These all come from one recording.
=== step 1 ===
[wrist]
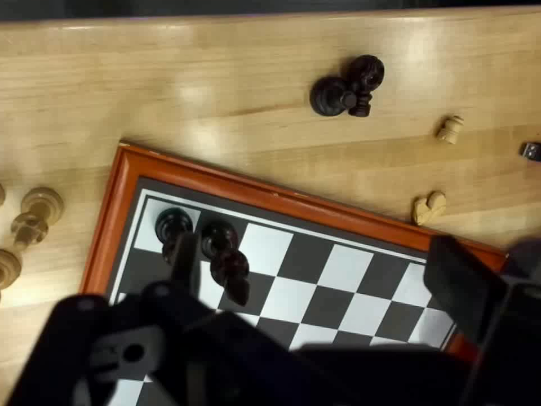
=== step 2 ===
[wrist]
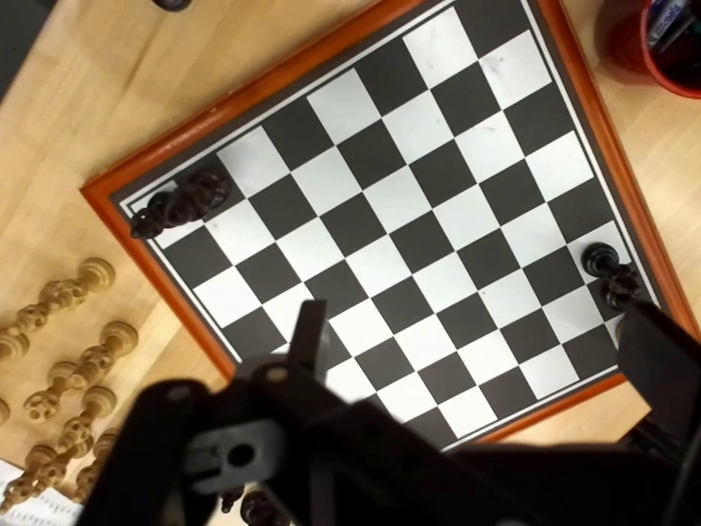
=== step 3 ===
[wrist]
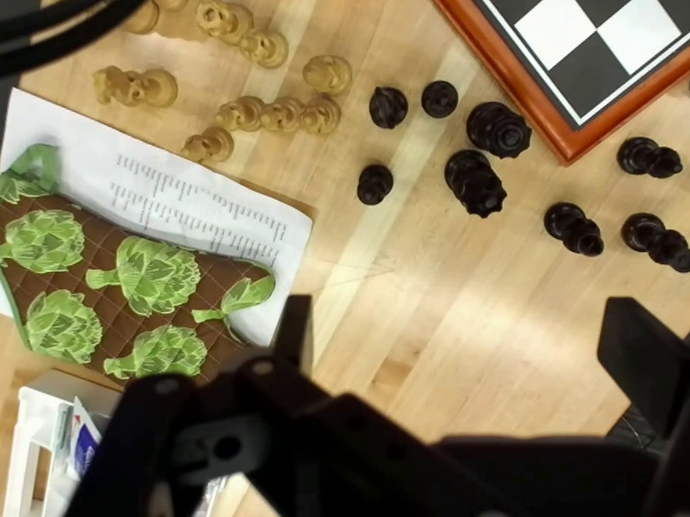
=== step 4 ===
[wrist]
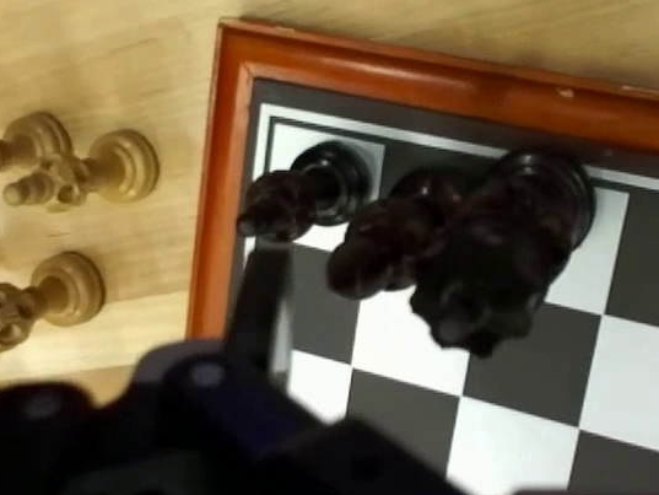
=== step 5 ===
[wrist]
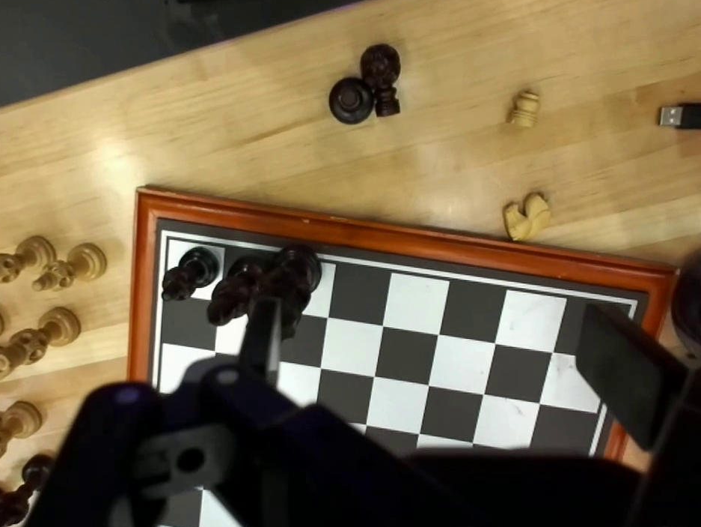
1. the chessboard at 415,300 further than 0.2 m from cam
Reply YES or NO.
YES.
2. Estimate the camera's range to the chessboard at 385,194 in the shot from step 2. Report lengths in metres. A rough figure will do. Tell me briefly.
Approximately 0.41 m.
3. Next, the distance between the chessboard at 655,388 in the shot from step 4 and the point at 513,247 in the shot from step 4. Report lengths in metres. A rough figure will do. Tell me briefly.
About 0.11 m.
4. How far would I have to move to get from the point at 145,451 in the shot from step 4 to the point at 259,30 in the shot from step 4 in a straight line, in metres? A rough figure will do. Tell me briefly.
0.22 m
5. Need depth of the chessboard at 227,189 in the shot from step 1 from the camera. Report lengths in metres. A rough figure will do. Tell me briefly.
Approximately 0.31 m.
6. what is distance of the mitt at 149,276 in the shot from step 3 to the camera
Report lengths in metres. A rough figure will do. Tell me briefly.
About 0.46 m from the camera.
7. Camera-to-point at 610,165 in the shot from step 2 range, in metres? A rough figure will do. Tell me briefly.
It's 0.40 m away.
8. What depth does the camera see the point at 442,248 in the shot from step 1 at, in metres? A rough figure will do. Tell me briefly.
I'd estimate 0.15 m.
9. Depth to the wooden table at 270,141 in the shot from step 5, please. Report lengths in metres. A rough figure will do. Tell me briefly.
Estimated at 0.39 m.
